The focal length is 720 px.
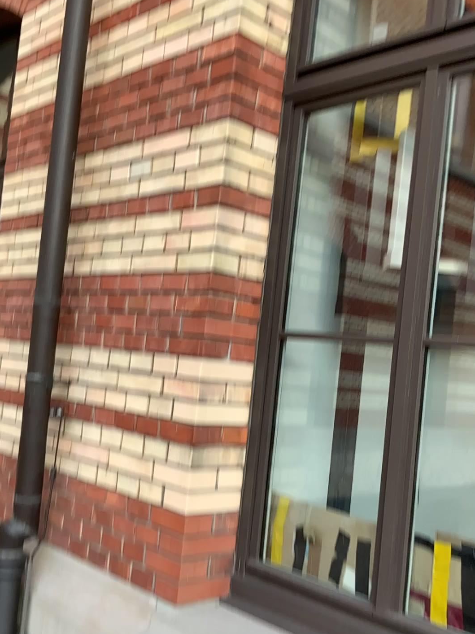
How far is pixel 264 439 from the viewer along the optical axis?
7.93ft

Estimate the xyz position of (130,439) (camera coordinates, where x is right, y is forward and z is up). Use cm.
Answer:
(-38, 249, -43)

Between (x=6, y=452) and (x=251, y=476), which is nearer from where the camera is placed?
(x=251, y=476)

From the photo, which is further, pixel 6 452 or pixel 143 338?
pixel 6 452

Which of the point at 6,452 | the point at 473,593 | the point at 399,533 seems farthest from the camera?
the point at 6,452

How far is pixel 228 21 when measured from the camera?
2423 millimetres

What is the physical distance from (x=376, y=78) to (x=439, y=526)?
1459 millimetres

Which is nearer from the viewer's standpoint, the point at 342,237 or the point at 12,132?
the point at 342,237

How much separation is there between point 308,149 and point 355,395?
3.09 ft

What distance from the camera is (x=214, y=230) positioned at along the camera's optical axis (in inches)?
92.0

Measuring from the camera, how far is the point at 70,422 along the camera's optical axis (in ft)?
9.08

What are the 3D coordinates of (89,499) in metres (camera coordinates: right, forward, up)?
(-0.55, 2.62, -0.68)

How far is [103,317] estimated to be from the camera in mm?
2684

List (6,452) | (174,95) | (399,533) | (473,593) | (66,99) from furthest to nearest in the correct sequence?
(6,452), (66,99), (174,95), (399,533), (473,593)

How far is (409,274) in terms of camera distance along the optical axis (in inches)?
81.0

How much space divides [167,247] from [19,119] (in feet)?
4.68

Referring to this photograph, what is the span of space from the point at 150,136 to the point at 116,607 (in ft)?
5.39

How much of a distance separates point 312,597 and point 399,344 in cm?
80

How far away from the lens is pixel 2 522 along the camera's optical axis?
269cm

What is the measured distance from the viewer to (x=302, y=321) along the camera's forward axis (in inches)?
107

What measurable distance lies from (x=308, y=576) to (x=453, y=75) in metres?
1.57

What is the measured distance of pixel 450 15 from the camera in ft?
6.89

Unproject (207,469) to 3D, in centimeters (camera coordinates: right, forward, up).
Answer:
(-10, 232, -50)
